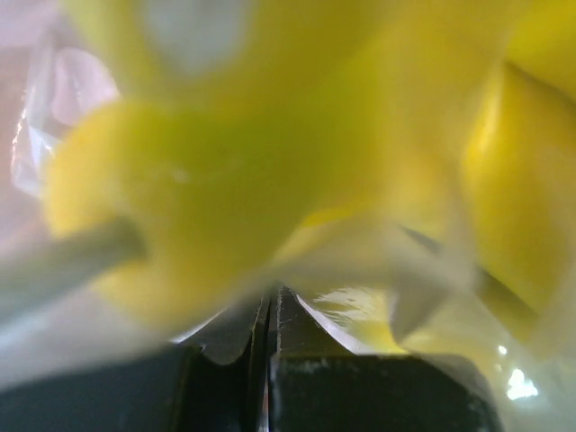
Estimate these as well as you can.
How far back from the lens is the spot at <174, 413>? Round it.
Around 0.03 m.
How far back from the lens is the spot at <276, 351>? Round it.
Around 0.07 m.
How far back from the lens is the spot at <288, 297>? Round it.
Around 0.12 m.
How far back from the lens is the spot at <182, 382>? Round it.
Around 0.04 m.
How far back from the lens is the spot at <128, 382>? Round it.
Around 0.03 m.
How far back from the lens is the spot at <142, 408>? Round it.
Around 0.03 m.
